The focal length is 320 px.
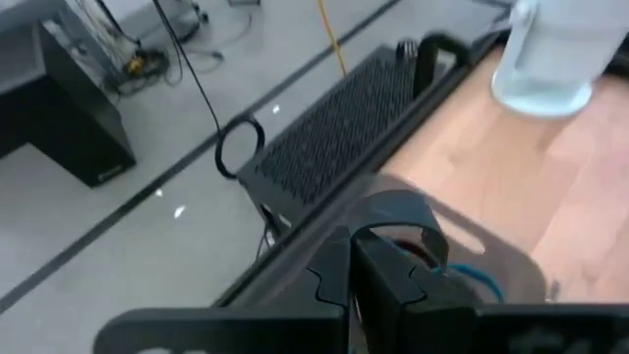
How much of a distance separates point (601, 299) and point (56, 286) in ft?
5.492

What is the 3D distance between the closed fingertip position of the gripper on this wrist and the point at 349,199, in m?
0.130

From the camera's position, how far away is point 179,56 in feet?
7.165

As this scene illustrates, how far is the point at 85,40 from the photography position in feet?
6.387

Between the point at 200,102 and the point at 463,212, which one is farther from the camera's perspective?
the point at 200,102

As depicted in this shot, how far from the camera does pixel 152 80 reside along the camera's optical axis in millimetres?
2061

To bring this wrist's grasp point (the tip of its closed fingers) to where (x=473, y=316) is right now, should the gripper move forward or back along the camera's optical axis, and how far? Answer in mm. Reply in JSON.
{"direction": "back", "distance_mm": 74}

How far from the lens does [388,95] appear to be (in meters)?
0.799

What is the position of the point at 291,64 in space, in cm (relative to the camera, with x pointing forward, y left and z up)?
(195.5, 15.8, 71.2)

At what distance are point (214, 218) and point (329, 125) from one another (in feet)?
2.658

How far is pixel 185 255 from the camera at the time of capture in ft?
4.199

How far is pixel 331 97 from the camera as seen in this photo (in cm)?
82.9

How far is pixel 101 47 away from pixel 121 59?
20.5 cm

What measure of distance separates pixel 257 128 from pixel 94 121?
694 mm

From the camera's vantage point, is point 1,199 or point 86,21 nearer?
point 1,199

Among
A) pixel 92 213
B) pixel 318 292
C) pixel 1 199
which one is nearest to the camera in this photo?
pixel 318 292

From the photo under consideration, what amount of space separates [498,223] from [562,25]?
0.611 feet

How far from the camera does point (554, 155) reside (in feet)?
1.069

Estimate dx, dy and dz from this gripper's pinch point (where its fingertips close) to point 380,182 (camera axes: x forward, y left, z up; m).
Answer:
(0.133, -0.038, 0.017)

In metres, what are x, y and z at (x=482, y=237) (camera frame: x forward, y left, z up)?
(0.212, -0.111, -0.038)

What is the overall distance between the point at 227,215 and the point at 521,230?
1219 mm

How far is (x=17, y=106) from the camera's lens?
1.144 m

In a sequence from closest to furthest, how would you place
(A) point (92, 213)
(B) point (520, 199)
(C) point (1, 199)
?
1. (B) point (520, 199)
2. (A) point (92, 213)
3. (C) point (1, 199)

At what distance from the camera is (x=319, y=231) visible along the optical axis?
23.2 cm

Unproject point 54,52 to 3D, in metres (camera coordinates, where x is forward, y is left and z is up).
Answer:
(1.367, 1.140, 0.554)

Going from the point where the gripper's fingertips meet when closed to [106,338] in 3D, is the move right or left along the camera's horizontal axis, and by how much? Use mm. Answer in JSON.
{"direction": "left", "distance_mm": 34}

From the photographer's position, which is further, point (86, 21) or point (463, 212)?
point (86, 21)
